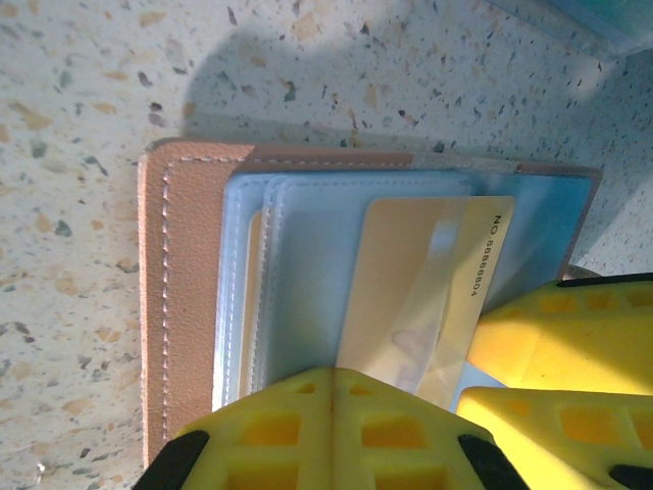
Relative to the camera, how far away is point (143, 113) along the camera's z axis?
0.061 metres

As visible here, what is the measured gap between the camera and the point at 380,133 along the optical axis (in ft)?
0.293

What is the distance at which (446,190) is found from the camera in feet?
0.309

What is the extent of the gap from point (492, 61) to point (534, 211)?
0.158ft

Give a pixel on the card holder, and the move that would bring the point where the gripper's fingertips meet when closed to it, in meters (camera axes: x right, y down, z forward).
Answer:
[189,287], offset (-0.026, -0.027, -0.022)

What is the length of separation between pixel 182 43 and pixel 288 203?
0.099ft

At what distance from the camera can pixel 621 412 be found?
0.273 ft

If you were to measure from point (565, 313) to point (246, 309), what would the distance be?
0.101 meters

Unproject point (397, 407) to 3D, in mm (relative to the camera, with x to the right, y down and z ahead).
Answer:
(13, 29, 71)

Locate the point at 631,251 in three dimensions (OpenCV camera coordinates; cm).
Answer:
(17.5, 0.4, 22.6)

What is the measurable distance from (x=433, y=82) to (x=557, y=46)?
52 millimetres

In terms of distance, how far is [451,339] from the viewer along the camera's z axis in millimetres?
120

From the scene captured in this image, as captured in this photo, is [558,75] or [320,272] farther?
[558,75]

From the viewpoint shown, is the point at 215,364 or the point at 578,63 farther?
the point at 578,63

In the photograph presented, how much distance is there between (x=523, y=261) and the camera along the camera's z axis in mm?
130

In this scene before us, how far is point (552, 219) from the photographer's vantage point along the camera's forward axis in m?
0.132

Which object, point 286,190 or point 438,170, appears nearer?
point 286,190

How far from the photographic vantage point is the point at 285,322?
0.081 meters

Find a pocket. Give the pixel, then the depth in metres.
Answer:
(429, 277), 0.102 metres
